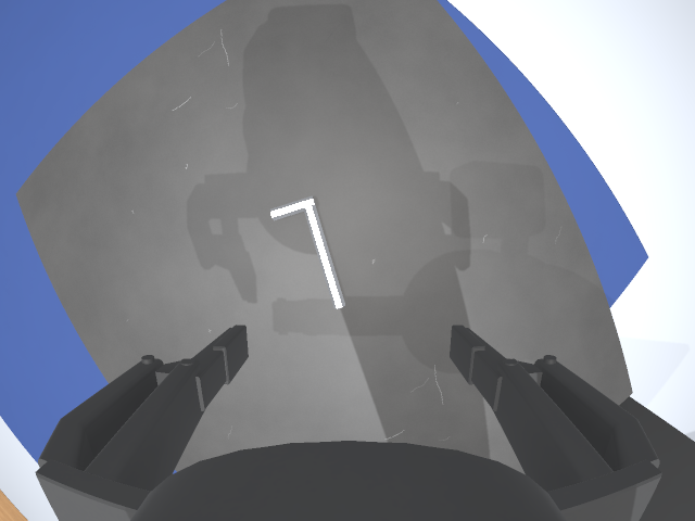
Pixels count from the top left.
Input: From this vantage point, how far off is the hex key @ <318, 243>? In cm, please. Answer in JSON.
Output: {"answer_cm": 17.7}
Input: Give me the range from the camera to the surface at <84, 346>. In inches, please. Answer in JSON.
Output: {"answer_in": 7.6}
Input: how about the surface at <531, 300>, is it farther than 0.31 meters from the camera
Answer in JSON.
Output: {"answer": false}
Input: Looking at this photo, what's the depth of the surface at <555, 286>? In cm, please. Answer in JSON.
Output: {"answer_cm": 18.4}
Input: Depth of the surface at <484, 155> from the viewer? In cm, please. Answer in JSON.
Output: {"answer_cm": 17.7}
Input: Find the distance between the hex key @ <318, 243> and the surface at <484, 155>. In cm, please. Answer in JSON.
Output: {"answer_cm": 10.0}
